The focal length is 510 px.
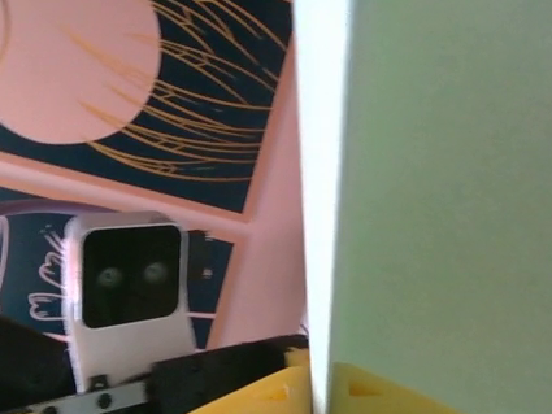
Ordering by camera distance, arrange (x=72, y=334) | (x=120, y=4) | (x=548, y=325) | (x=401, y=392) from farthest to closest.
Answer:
1. (x=120, y=4)
2. (x=72, y=334)
3. (x=548, y=325)
4. (x=401, y=392)

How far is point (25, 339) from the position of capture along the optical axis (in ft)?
0.861

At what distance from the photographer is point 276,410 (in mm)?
74

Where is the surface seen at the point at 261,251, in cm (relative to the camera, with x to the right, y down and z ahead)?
(-1.9, 6.3, 73.8)

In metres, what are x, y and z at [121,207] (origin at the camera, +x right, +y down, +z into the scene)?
(-0.208, 0.000, 0.706)

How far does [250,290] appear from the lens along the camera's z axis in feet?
2.425

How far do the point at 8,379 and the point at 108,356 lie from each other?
64 mm

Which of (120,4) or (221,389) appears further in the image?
(120,4)

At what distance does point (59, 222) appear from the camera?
2.238 ft

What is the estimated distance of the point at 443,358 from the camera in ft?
0.533

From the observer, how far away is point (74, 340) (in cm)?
21.2

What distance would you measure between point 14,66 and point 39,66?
0.029 m

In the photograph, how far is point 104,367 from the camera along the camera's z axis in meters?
0.219

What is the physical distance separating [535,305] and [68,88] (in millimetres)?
662

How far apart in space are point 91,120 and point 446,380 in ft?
2.074

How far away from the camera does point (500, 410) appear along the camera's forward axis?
6.40 inches

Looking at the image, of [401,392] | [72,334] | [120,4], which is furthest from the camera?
[120,4]

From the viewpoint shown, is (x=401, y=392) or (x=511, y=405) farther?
(x=511, y=405)

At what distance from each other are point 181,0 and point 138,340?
1.922 feet

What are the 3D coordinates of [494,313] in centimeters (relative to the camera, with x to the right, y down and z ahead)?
(7.0, 3.4, 16.0)

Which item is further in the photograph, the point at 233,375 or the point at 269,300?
the point at 269,300

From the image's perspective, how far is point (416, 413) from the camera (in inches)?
2.77

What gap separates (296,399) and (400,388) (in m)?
0.016
